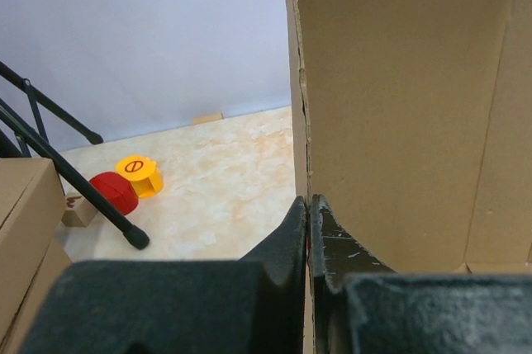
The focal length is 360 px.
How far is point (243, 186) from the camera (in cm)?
46.4
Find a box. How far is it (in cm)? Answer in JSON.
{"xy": [10, 201], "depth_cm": 28.8}
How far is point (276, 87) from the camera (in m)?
0.629
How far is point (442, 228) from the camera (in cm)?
31.2
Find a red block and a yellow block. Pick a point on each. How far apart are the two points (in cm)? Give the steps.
Red block: at (114, 187), depth ≈ 43.4 cm
Yellow block: at (136, 167), depth ≈ 46.3 cm
Difference in the image plane ≈ 2.8 cm
Depth difference = 46.3 - 43.4 = 2.9 cm
Straight-line distance = √(difference in the image plane² + depth difference²) = √(2.8² + 2.9²) = 4.0 cm
